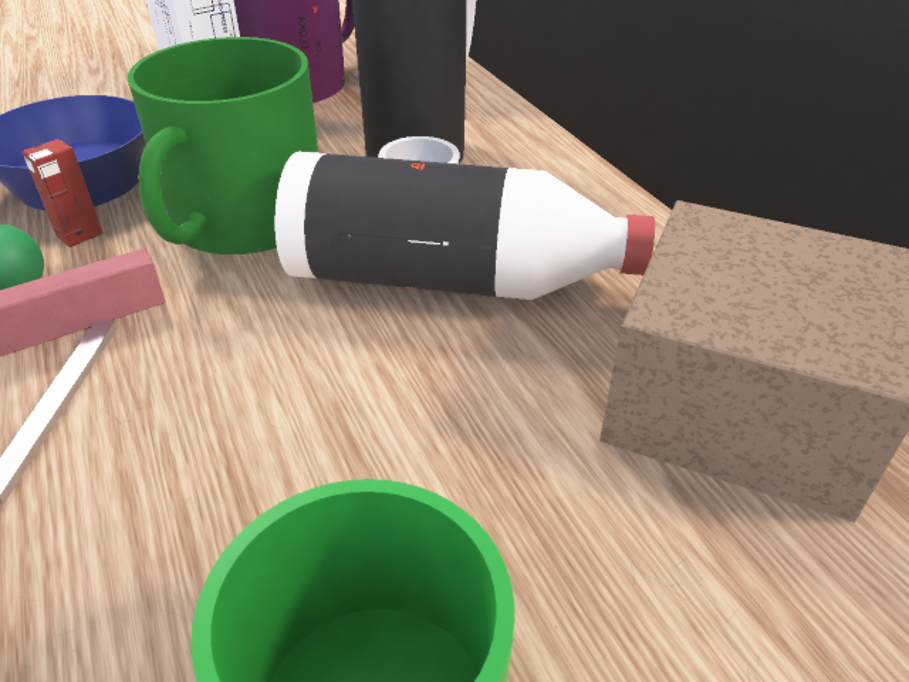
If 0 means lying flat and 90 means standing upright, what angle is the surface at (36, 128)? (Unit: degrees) Roughly 70 deg.
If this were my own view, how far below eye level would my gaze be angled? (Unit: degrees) Roughly 41 deg.
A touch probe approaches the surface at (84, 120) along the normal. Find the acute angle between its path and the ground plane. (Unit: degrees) Roughly 21 deg.
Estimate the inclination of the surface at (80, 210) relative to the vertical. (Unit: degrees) Roughly 0 deg.
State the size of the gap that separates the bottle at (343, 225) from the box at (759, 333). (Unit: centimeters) Roughly 0.5 cm.
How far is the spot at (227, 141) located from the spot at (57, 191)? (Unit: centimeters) Roughly 10.9 cm.
